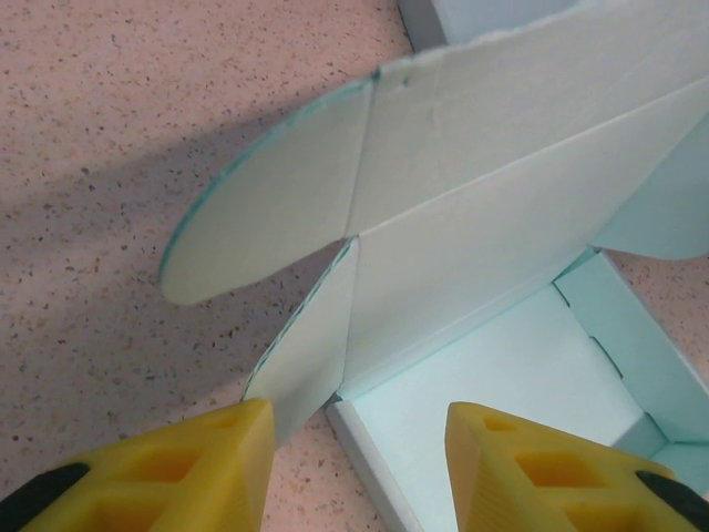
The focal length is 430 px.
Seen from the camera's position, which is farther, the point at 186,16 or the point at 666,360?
the point at 186,16

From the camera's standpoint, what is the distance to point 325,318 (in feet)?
0.326

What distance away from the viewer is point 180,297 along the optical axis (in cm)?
7.0

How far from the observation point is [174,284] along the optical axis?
0.219 ft

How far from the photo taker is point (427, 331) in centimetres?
17.4

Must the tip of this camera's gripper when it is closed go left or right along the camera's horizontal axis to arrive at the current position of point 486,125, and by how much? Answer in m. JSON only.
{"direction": "right", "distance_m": 0.023}

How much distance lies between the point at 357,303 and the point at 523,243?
73 mm

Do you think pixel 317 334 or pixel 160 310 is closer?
pixel 317 334

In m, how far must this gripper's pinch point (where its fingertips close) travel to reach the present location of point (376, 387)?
0.117

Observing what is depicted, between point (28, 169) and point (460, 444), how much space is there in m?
0.254

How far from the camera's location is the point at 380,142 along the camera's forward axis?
66 millimetres

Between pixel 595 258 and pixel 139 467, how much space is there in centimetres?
22.6

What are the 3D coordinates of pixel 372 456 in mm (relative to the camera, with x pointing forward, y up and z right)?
(163, -72, 7)

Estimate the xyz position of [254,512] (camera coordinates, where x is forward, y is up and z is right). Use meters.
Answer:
(0.079, -0.045, -0.018)

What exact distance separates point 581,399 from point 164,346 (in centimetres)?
21.2

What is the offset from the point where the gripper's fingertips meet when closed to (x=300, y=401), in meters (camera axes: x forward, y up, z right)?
(0.032, -0.005, -0.017)

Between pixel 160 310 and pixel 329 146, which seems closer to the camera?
pixel 329 146

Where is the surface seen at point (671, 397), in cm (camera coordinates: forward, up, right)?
(21.5, -6.6, 16.0)

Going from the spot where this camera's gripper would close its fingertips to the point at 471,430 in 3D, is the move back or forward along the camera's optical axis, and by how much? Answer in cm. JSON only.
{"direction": "back", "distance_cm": 1.7}

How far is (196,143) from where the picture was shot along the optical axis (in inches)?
9.88

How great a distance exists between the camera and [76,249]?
21.2 centimetres

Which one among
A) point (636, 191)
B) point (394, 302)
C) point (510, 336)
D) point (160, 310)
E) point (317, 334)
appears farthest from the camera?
point (510, 336)

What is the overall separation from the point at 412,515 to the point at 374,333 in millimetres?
82

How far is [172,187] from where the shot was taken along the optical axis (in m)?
0.236

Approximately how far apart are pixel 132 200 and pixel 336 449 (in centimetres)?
16.5

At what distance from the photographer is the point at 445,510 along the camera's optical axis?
7.56 inches

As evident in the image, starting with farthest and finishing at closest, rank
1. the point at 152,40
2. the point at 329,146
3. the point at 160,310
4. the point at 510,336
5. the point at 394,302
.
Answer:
the point at 152,40 → the point at 510,336 → the point at 160,310 → the point at 394,302 → the point at 329,146
